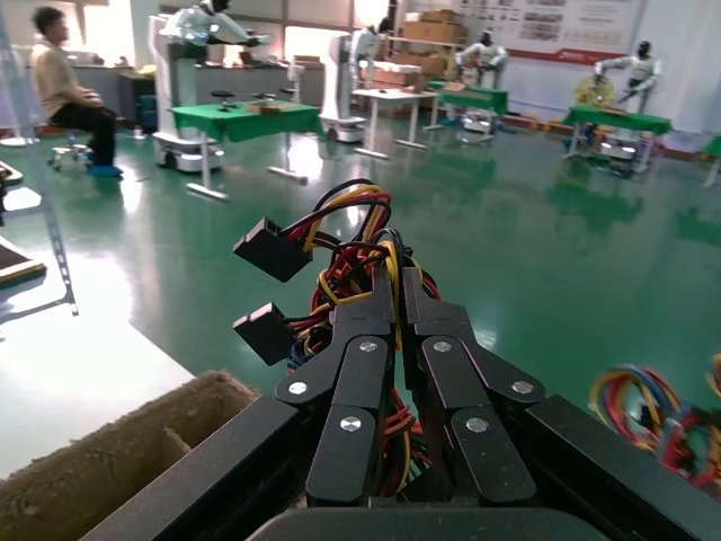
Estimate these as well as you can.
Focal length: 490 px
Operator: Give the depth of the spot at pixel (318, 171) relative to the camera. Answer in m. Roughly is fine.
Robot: 5.07 m
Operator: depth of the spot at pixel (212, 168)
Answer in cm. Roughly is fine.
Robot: 468 cm
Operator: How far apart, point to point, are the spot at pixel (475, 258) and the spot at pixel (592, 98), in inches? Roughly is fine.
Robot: 193 in
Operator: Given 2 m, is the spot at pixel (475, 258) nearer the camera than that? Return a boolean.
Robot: false
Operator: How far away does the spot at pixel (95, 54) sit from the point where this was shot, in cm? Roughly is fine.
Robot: 594 cm
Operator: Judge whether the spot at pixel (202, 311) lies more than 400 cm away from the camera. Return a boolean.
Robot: false
